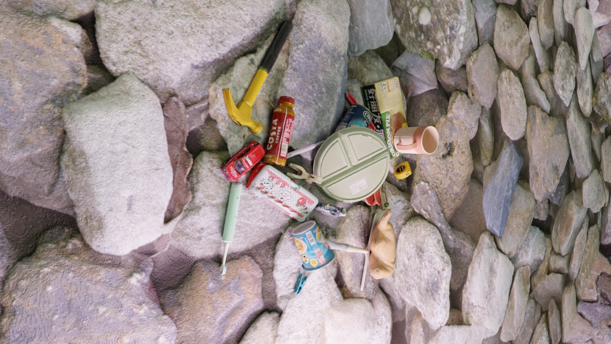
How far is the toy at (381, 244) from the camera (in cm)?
133.5
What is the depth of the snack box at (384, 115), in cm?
135.9
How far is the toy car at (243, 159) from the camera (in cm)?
105.7
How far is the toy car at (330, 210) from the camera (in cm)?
123.4
